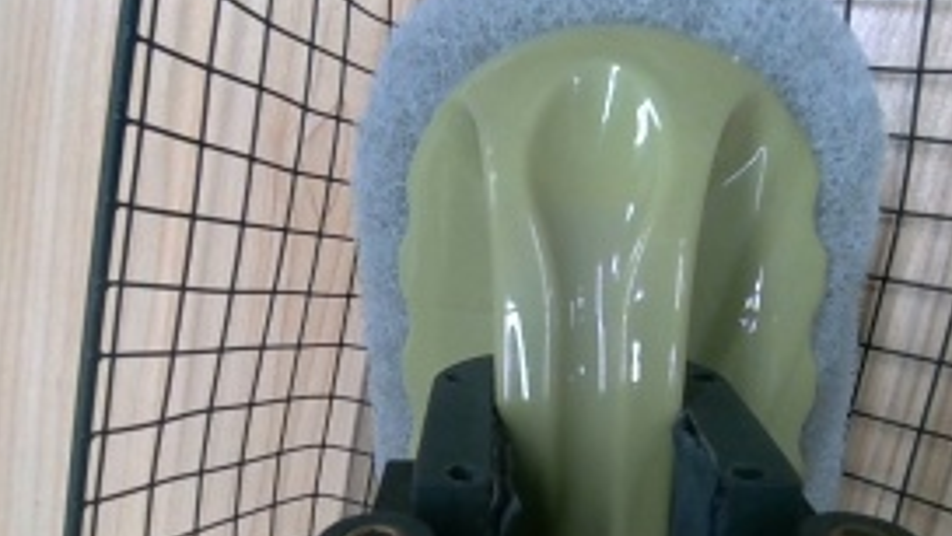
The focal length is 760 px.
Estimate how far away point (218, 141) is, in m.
0.21
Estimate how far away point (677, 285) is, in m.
0.09
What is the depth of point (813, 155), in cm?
10.2
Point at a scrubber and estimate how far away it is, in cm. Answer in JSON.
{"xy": [624, 141], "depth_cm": 8.9}
